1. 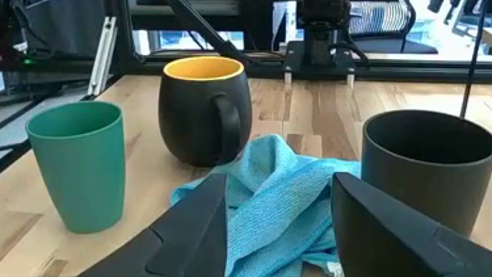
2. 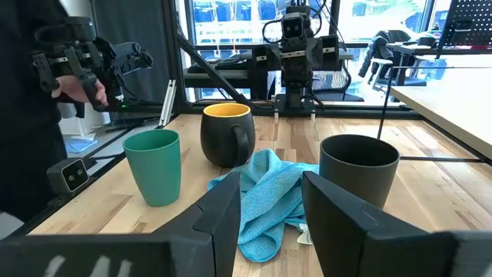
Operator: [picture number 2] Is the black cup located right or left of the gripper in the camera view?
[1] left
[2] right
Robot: [2]
